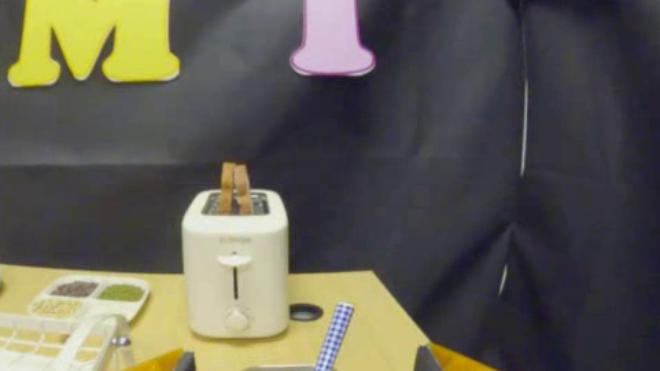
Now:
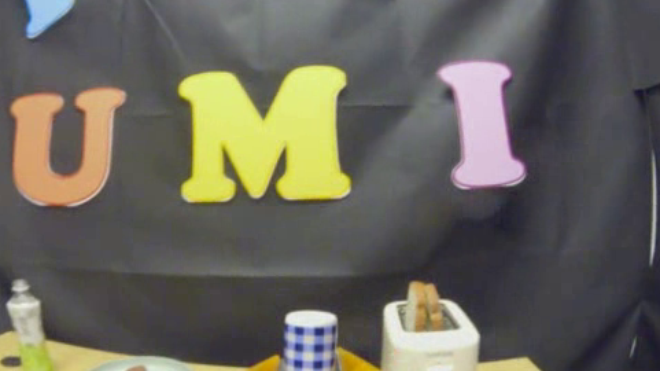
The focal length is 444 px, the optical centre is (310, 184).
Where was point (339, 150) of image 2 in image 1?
[170, 30]
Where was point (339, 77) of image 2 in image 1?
out of view
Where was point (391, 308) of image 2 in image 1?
[203, 196]
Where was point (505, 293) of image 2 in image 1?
[350, 198]
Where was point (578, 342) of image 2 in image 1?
[436, 263]
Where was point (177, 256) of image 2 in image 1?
out of view
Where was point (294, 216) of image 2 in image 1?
[119, 100]
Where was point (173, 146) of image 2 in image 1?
[5, 31]
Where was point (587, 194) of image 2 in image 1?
[447, 97]
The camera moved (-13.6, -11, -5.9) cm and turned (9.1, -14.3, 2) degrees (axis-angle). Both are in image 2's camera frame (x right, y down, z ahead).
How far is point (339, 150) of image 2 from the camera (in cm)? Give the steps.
Same point in image 1: (170, 30)
Lens distortion: too large to triangulate
Estimated depth ≈ 88.0 cm
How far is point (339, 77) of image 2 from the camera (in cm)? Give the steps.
Same point in image 1: out of view, so can't triangulate
Estimated depth ≈ 88.8 cm
